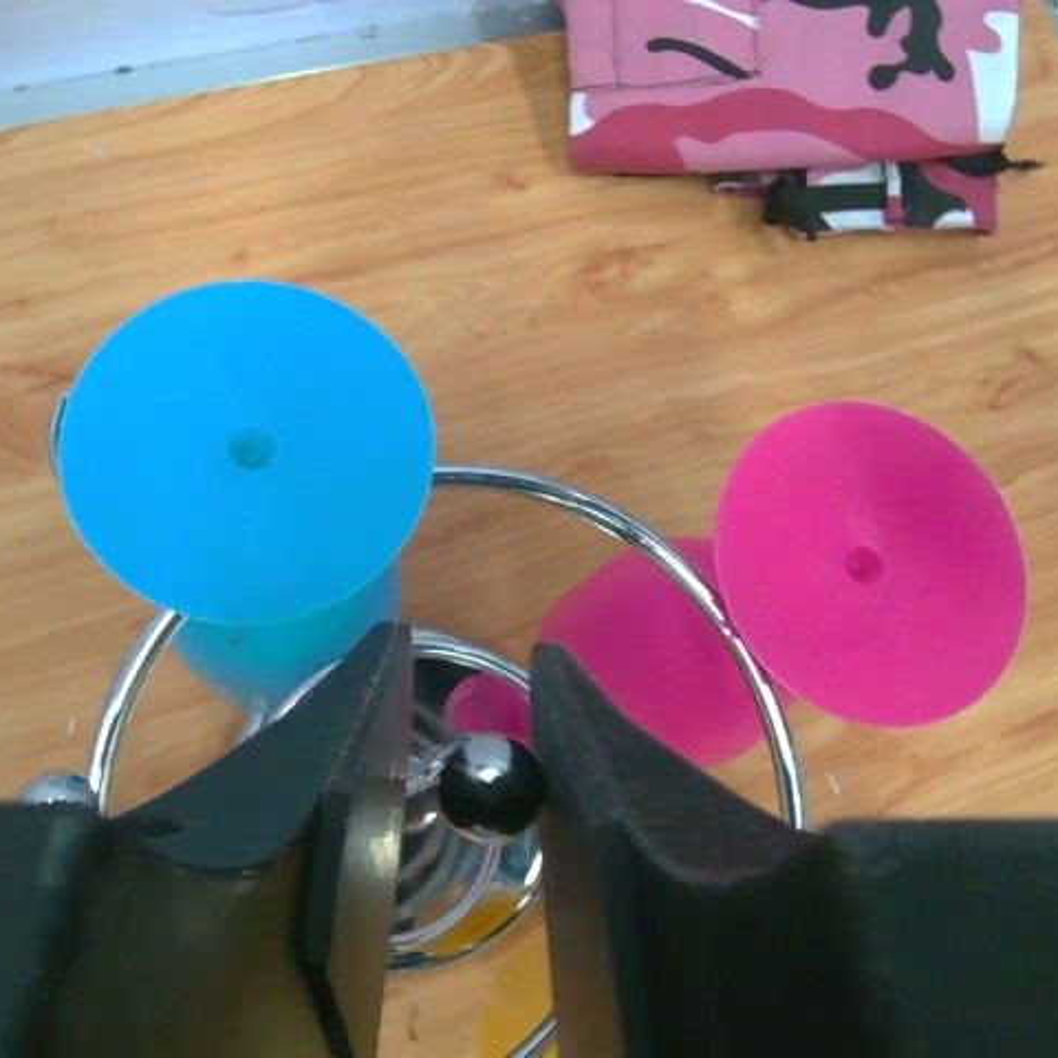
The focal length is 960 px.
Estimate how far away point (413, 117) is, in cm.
50.6
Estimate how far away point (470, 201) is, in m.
0.50
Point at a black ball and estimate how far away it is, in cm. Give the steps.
Position in the image: (490, 787)
Endpoints: (474, 832), (510, 739)
Size in pixels = sqrt((510 - 474)^2 + (832 - 739)^2) = 100 px
Real size: about 1.3 cm
Depth = focal length * real size / size in pixels = 960 * 1.3 / 100 = 12.5 cm
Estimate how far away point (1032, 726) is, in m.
0.47
